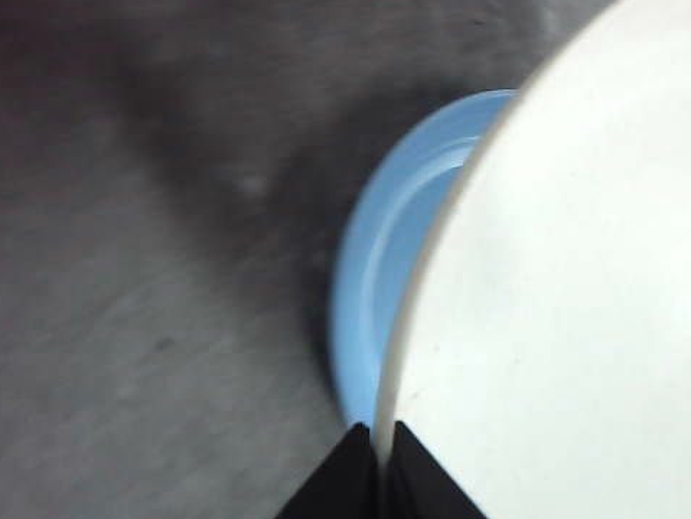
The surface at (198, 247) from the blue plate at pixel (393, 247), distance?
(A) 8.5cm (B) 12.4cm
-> (A) 8.5cm
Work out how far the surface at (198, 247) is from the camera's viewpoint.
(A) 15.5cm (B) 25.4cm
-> (B) 25.4cm
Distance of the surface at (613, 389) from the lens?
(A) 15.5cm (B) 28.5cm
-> (A) 15.5cm
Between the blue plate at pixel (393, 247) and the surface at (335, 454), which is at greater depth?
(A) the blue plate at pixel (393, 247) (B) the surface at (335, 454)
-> (A) the blue plate at pixel (393, 247)
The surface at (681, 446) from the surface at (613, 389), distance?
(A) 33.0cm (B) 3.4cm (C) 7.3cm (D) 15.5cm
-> (B) 3.4cm
